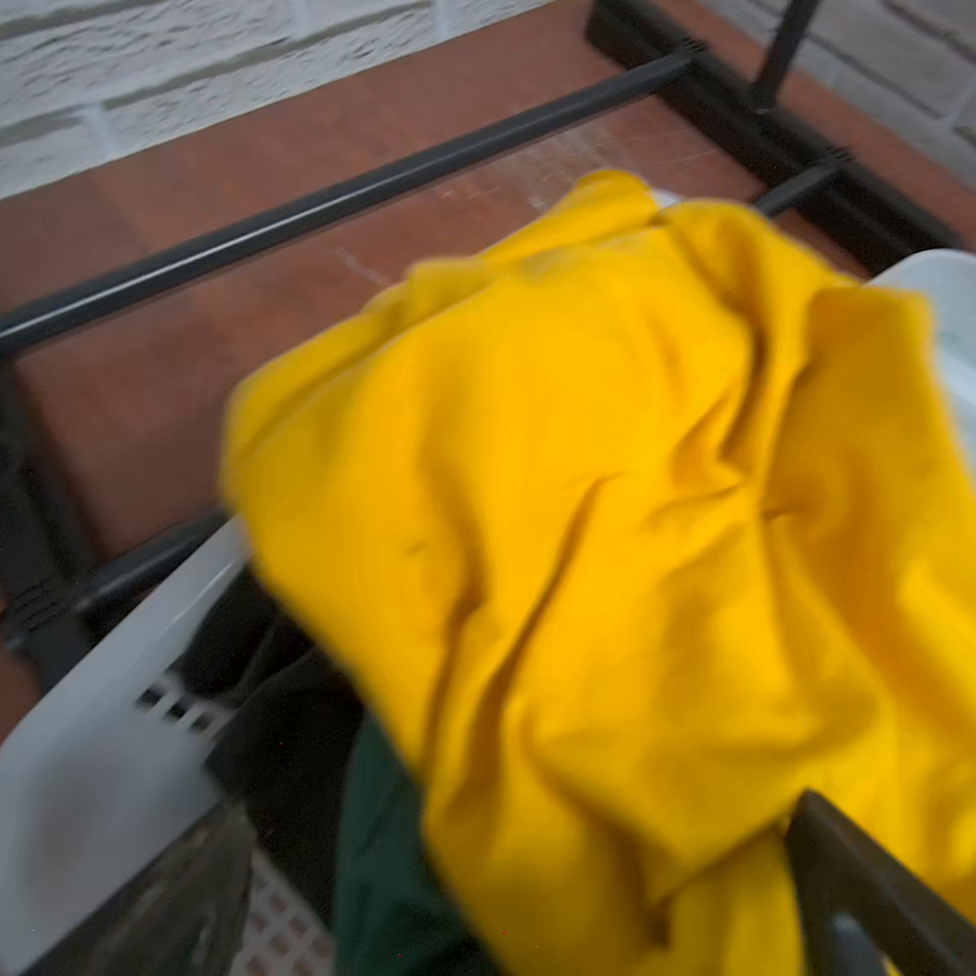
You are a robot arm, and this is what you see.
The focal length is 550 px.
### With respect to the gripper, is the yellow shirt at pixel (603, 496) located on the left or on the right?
Right

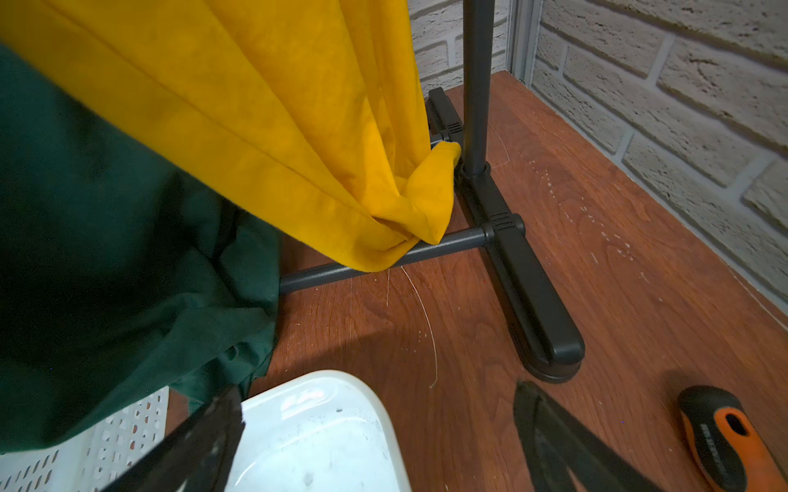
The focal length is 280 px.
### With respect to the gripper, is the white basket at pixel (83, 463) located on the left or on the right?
Left

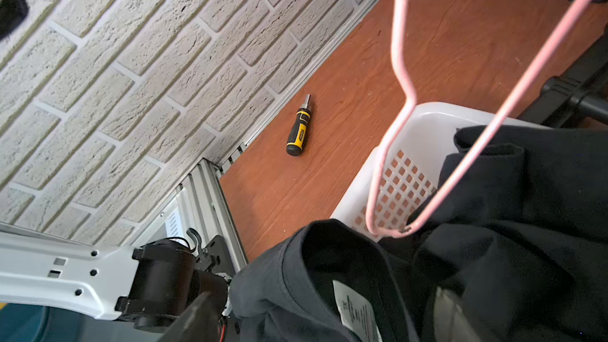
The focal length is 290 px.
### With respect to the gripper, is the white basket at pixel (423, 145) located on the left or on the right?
Right

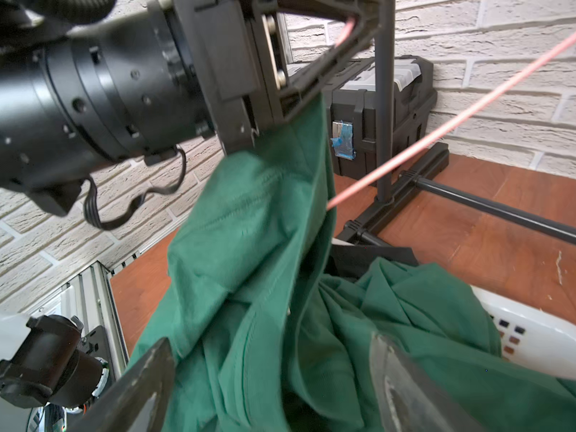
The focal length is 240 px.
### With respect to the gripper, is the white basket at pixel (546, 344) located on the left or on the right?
Right

